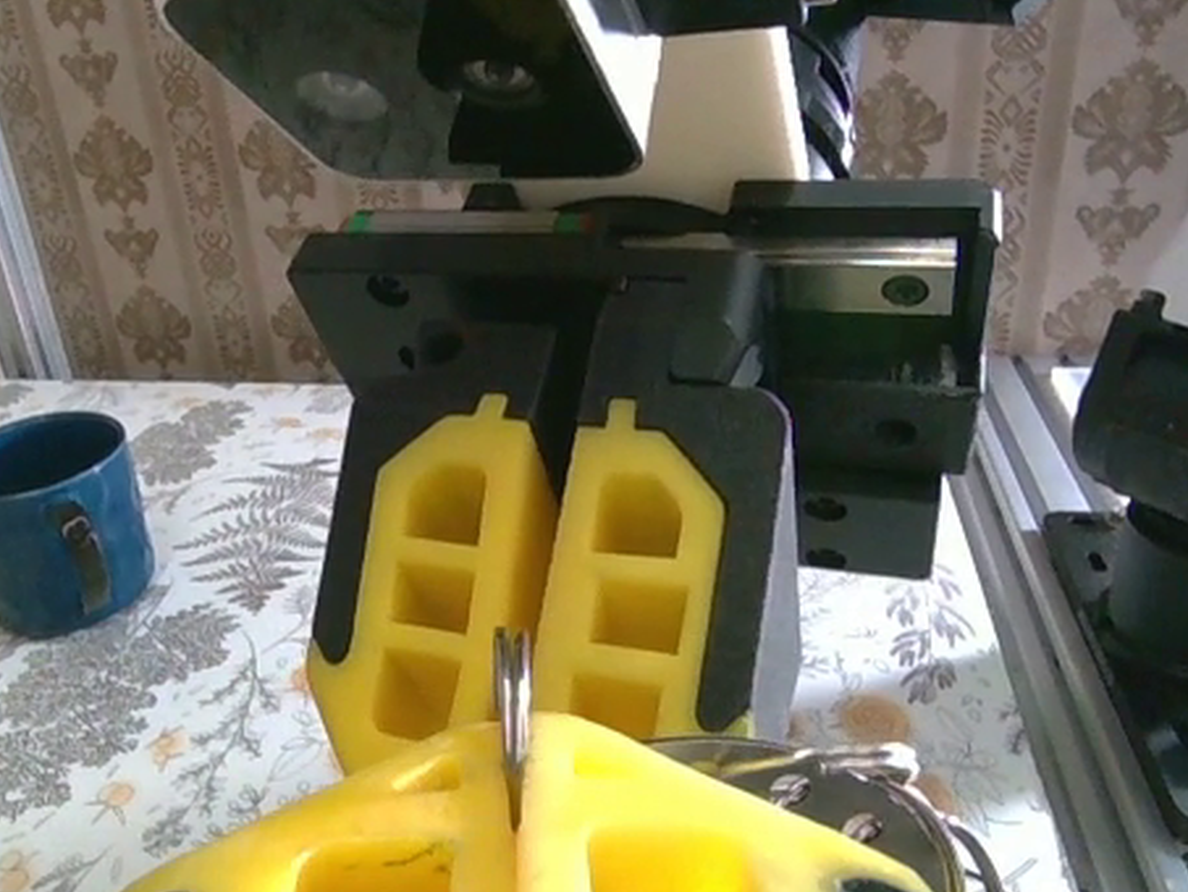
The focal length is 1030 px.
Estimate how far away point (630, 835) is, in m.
0.071
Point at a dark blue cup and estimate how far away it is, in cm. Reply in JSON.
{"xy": [30, 541], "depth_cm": 47.3}
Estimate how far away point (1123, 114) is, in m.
0.615
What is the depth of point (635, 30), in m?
0.100
